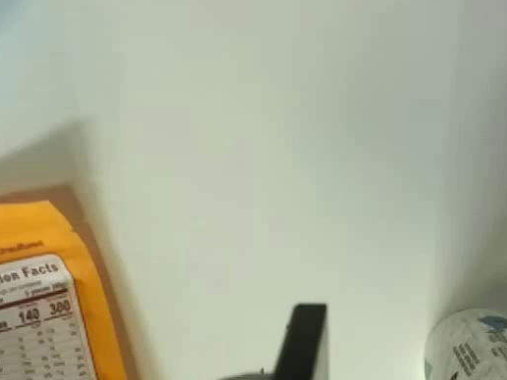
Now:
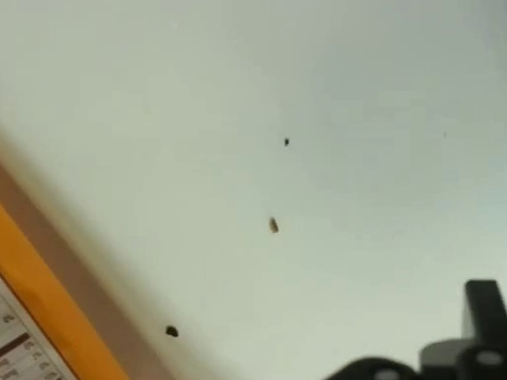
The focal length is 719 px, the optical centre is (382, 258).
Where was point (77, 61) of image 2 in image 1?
[186, 252]
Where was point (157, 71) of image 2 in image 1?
[228, 269]
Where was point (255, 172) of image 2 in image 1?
[262, 339]
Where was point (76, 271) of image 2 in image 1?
[129, 370]
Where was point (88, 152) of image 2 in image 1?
[169, 302]
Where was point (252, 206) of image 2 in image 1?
[252, 358]
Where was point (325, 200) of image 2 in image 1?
hidden
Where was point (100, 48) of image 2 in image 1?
[202, 249]
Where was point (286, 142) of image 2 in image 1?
hidden
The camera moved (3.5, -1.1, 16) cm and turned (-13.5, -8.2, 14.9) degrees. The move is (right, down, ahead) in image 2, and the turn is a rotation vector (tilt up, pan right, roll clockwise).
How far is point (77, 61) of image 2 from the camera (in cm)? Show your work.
Same point in image 1: (186, 252)
Lens distortion: small
Without the rotation = (186, 252) rotated by (13.5, 8.2, -14.9) degrees = (272, 121)
Disparity in x = 272 - 77 = 195 px
Pixels from centre = 272 - 382 = -110 px
Depth = (focal length * move right - pixels from centre * move ahead) / disparity = (719 * 3.5 - (-110) * 16) / 195 = (2516.5 - (-1760)) / 195 = 4276.5 / 195 = 21.9 cm
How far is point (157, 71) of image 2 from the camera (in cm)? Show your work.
Same point in image 1: (228, 269)
Lens distortion: small
Without the rotation = (228, 269) rotated by (13.5, 8.2, -14.9) degrees = (317, 127)
Disparity in x = 317 - 157 = 160 px
Pixels from centre = 317 - 382 = -65 px
Depth = (focal length * move right - pixels from centre * move ahead) / disparity = (719 * 3.5 - (-65) * 16) / 160 = (2516.5 - (-1040)) / 160 = 3556.5 / 160 = 22.2 cm
